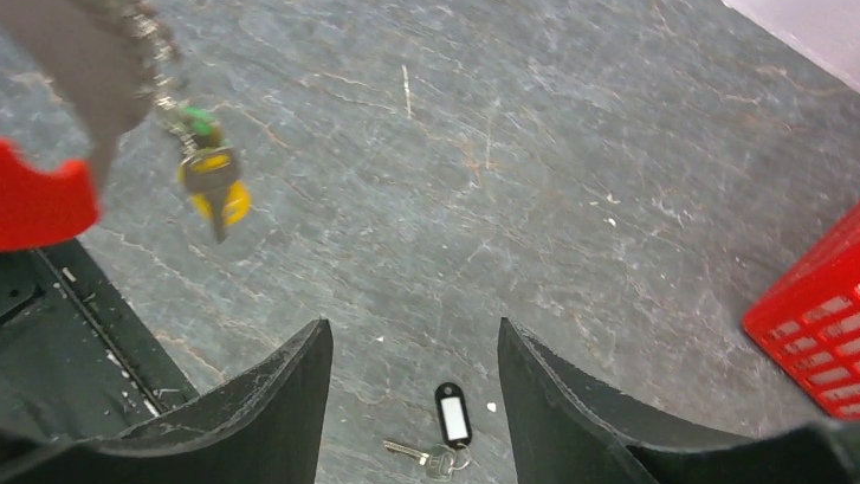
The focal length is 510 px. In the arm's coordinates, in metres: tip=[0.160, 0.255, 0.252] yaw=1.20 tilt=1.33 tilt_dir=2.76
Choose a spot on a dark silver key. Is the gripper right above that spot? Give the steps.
Dark silver key: at (424, 459)
Spot straight below the gripper: (392, 441)
Offset right in the picture: about 0.023 m
Offset up in the picture: about -0.012 m
Picture right, in the arm's axes = (cos(yaw), sin(yaw)) = (cos(1.20), sin(1.20)) = (0.362, 0.932)
Picture up, in the arm's axes = (-sin(yaw), cos(yaw)) = (-0.932, 0.362)
Move = offset right * picture right + offset up * picture up = 0.023 * (0.362, 0.932) + (-0.012) * (-0.932, 0.362) = (0.020, 0.017) m
Goal = tip + move = (0.160, 0.255) + (0.020, 0.017) = (0.180, 0.272) m
Distance to move = sqrt(0.020^2 + 0.017^2) = 0.026 m
Lined up (within 0.02 m)? 0.026 >= 0.02, so no
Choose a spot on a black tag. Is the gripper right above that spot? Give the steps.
Black tag: at (452, 417)
Spot straight below the gripper: (392, 441)
Offset right in the picture: about 0.044 m
Offset up in the picture: about 0.017 m
Picture right, in the arm's axes = (cos(yaw), sin(yaw)) = (cos(1.20), sin(1.20)) = (0.362, 0.932)
Picture up, in the arm's axes = (-sin(yaw), cos(yaw)) = (-0.932, 0.362)
Move = offset right * picture right + offset up * picture up = 0.044 * (0.362, 0.932) + 0.017 * (-0.932, 0.362) = (0.000, 0.047) m
Goal = tip + move = (0.160, 0.255) + (0.000, 0.047) = (0.160, 0.302) m
Distance to move = sqrt(0.000^2 + 0.047^2) = 0.047 m
Lined up (within 0.02 m)? 0.047 >= 0.02, so no
